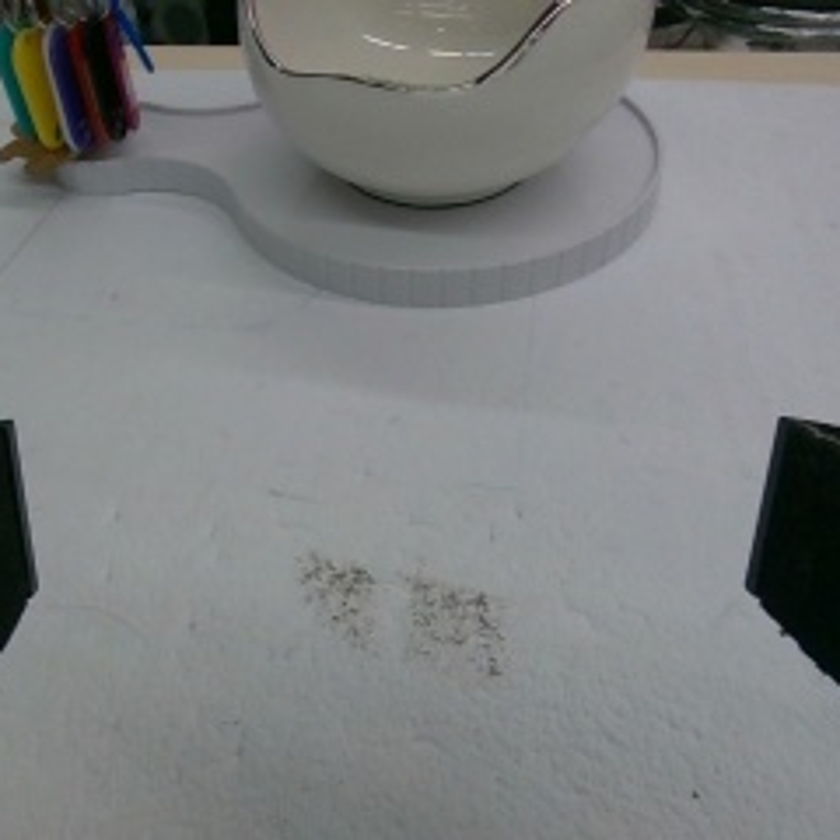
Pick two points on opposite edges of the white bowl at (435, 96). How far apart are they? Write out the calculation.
Actual span ~ 11.0 cm
Opposite edges: (264, 103), (614, 103)
Span in pixels = 614 - 264 = 350 px
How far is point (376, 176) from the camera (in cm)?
25.0
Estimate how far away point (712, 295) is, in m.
0.247
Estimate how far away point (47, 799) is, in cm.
16.0
